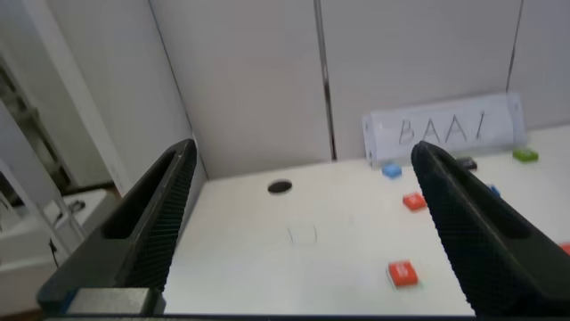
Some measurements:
What's the depth of the surface at (344, 122) in this frame in m? Format: JSON
=> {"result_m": 0.693}
is the surface at (527, 107) behind the surface at (453, 229) depth-wise
Format: JSON
=> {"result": true}
How much distance separates the camera from the surface at (228, 54) in m? Format: JSON
=> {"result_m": 0.637}
From this vantage point, how far off is the surface at (196, 30) in m? Format: JSON
=> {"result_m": 0.617}
Distance of the surface at (103, 177) from the lens in m? Format: JSON
=> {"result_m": 2.442}
